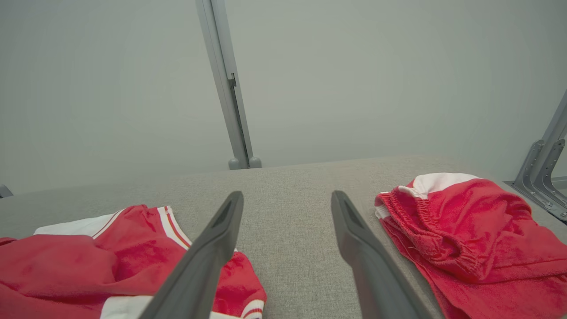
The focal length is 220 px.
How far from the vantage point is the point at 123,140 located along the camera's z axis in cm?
72.7

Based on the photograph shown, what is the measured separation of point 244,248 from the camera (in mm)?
242

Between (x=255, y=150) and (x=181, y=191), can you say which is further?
(x=255, y=150)

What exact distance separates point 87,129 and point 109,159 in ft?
0.38

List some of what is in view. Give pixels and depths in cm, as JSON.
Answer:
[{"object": "garment", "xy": [67, 261], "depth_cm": 18.3}, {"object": "metal post", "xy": [230, 89], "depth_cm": 64.9}]

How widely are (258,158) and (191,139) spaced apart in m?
0.23

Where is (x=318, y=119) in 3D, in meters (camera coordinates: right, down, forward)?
(0.112, -0.183, 0.676)

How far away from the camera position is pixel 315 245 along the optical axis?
0.24m

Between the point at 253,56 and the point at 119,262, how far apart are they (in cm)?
56.8

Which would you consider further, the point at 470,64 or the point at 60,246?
the point at 470,64

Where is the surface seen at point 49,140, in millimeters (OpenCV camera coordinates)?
(-808, -131, 727)

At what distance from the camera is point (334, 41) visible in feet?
1.84

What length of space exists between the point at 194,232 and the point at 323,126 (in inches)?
20.98

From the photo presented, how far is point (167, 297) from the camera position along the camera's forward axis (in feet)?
0.18

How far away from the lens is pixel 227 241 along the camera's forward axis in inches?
3.13

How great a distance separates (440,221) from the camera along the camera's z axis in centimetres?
22.2

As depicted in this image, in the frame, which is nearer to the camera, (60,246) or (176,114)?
(60,246)

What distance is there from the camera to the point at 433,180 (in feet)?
0.85
